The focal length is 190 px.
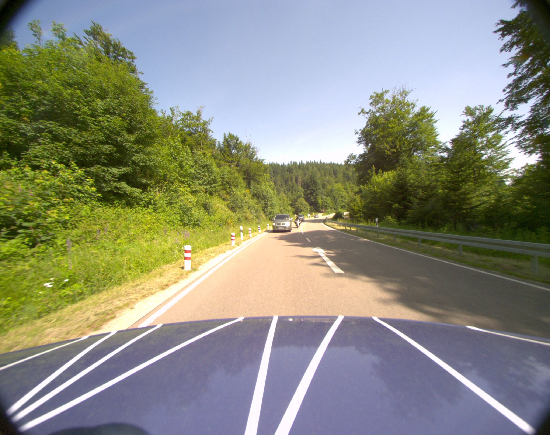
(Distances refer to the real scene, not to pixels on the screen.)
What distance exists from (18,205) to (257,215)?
29288mm

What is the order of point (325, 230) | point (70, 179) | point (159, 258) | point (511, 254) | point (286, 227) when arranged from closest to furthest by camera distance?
point (511, 254), point (159, 258), point (70, 179), point (286, 227), point (325, 230)

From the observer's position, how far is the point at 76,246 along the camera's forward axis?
614cm

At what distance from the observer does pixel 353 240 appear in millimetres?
13073

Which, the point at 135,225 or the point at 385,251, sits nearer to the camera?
the point at 385,251

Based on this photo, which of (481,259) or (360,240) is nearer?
(481,259)

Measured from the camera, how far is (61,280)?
4.39 meters

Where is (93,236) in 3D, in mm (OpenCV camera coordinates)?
(-6511, 591, 6869)

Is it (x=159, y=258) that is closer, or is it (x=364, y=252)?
(x=159, y=258)

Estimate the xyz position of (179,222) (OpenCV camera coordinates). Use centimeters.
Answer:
(-717, 23, 1439)

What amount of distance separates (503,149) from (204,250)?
42638 mm

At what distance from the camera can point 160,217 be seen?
13644 millimetres

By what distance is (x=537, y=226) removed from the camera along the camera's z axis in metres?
11.5

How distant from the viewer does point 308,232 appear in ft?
63.7

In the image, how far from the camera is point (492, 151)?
30.3 meters

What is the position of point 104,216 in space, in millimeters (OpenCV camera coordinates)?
(-9251, -143, 10393)

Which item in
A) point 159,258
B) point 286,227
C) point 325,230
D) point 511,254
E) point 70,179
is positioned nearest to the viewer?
point 511,254

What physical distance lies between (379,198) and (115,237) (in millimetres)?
29088

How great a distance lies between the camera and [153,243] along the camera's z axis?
8112mm

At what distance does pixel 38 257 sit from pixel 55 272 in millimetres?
508

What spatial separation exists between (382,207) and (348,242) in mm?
19865

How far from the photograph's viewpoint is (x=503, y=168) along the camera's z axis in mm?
28476

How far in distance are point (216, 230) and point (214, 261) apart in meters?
9.82
